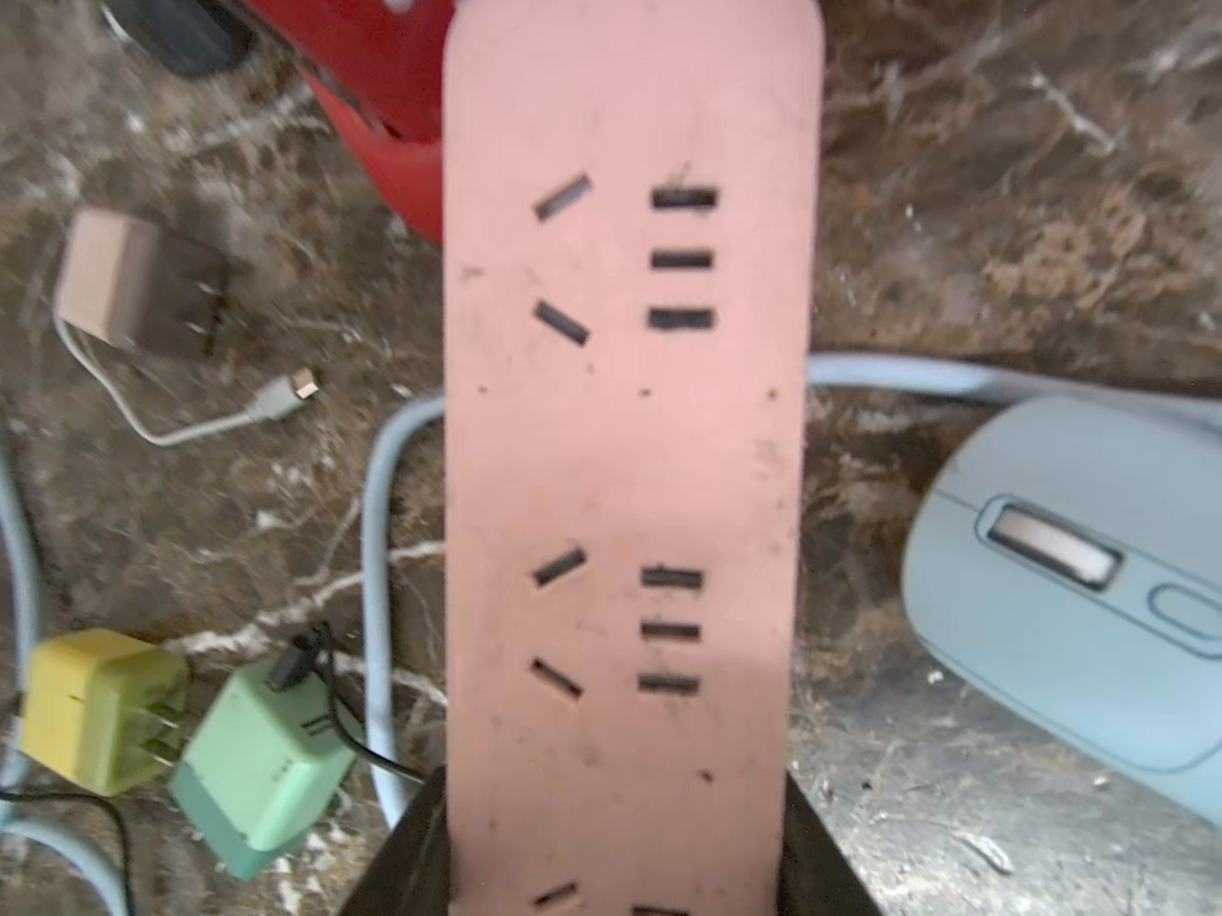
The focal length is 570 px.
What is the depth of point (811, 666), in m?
0.141
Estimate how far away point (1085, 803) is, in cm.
12.4
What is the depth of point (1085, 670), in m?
0.100
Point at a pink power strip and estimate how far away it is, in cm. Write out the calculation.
Location: (632, 410)
Edge pixels: (445, 476), (801, 476)
Size in the image = 801 − 445 = 356 px
Physical size ≈ 4.3 cm
Distance from the camera = focal length × physical size ÷ size in the image = 570 × 4.3 ÷ 356 = 6.9 cm
